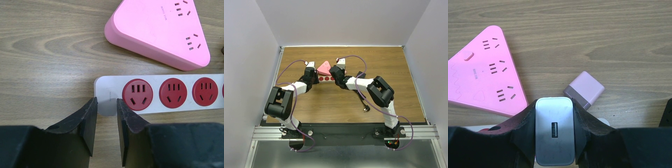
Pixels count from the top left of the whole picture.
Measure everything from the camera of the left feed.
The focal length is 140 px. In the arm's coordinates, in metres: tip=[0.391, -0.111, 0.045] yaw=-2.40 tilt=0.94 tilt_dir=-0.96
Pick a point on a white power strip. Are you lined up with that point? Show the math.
White power strip: pixel (196, 105)
Where the gripper would land, going straight down: (107, 100)
Gap right in the picture ≈ 0.115 m
Gap up in the picture ≈ -0.008 m
Picture right, in the arm's axes = (cos(yaw), sin(yaw)) = (cos(-2.40), sin(-2.40)) = (-0.737, -0.675)
Picture up, in the arm's axes = (-sin(yaw), cos(yaw)) = (0.675, -0.737)
Move = gap right × picture right + gap up × picture up = 0.115 × (-0.737, -0.675) + (-0.008) × (0.675, -0.737) = (-0.090, -0.072) m
Goal = tip + move = (0.391, -0.111) + (-0.090, -0.072) = (0.301, -0.183) m
Distance to move = √((-0.090)² + (-0.072)²) = 0.115 m
Lined up (within 0.02 m)? 0.115 ≥ 0.02, so no
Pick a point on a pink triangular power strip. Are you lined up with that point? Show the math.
Pink triangular power strip: pixel (157, 31)
Where the gripper would land, going straight down: (107, 100)
Gap right in the picture ≈ 0.053 m
Gap up in the picture ≈ 0.074 m
Picture right, in the arm's axes = (cos(yaw), sin(yaw)) = (cos(-2.40), sin(-2.40)) = (-0.737, -0.675)
Picture up, in the arm's axes = (-sin(yaw), cos(yaw)) = (0.675, -0.737)
Move = gap right × picture right + gap up × picture up = 0.053 × (-0.737, -0.675) + 0.074 × (0.675, -0.737) = (0.011, -0.090) m
Goal = tip + move = (0.391, -0.111) + (0.011, -0.090) = (0.402, -0.201) m
Distance to move = √(0.011² + (-0.090)²) = 0.091 m
Lined up (within 0.02 m)? 0.091 ≥ 0.02, so no
